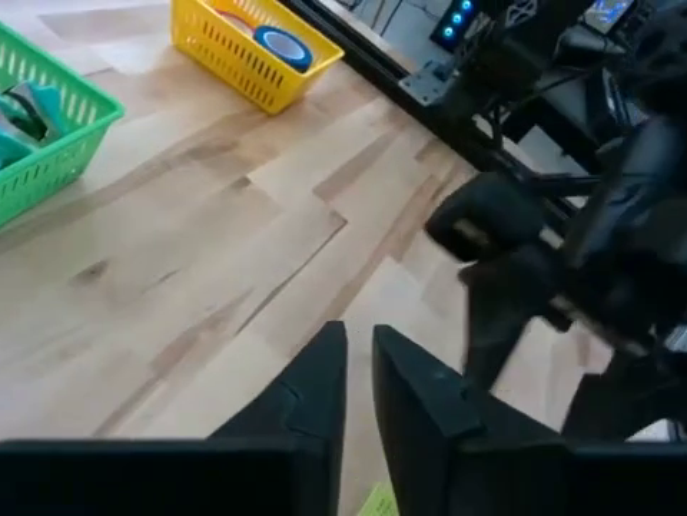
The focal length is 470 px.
Report the depth value at the spot at pixel (465, 366).
(A) 9 cm
(B) 42 cm
(C) 25 cm
(D) 15 cm
=> (C)
Report the depth value at the spot at pixel (265, 40).
(A) 254 cm
(B) 53 cm
(C) 116 cm
(D) 24 cm
=> (B)
Report the depth value at the spot at pixel (6, 343).
(A) 23 cm
(B) 15 cm
=> (A)
Report the depth value at the spot at pixel (349, 231).
(A) 50 cm
(B) 108 cm
=> (A)
